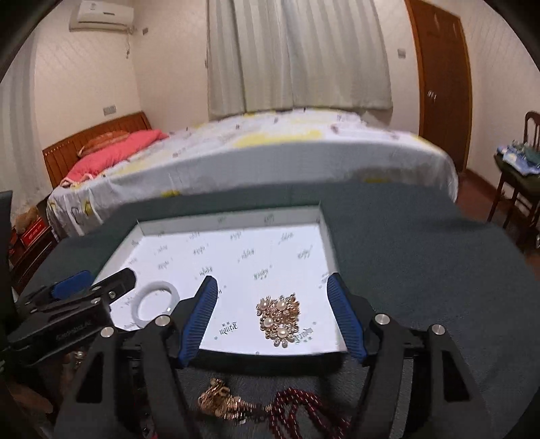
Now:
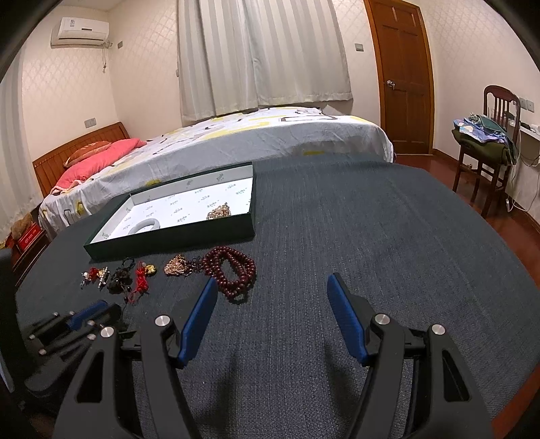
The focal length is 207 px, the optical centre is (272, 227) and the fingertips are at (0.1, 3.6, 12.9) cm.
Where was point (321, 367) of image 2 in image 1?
out of view
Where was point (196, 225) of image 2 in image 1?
[252, 358]
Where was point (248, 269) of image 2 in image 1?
[341, 430]
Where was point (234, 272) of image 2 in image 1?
[317, 430]
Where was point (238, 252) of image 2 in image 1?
[326, 406]
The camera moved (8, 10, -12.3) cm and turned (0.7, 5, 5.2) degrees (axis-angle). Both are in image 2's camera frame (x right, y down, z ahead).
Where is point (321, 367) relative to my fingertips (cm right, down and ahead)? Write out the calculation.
In image 1: out of view, so can't triangulate
Estimated depth ≈ 12.4 cm
Right of the camera ≈ 3.6 cm
Down from the camera ≈ 10.3 cm
Offset = (right, down, depth) − fingertips = (3.6, 10.3, 12.4) − (0.1, 3.6, 12.9) = (3.5, 6.7, -0.5) cm
Between the fingers? no
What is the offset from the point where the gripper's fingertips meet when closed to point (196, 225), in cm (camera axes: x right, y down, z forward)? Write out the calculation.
In image 1: (252, 358)
Lens distortion: too large to triangulate
Estimated depth ≈ 25.0 cm
Right of the camera ≈ -9.7 cm
Down from the camera ≈ -0.2 cm
Offset = (right, down, depth) − fingertips = (-9.7, -0.2, 25.0) − (0.1, 3.6, 12.9) = (-9.8, -3.8, 12.1) cm
Between the fingers? no
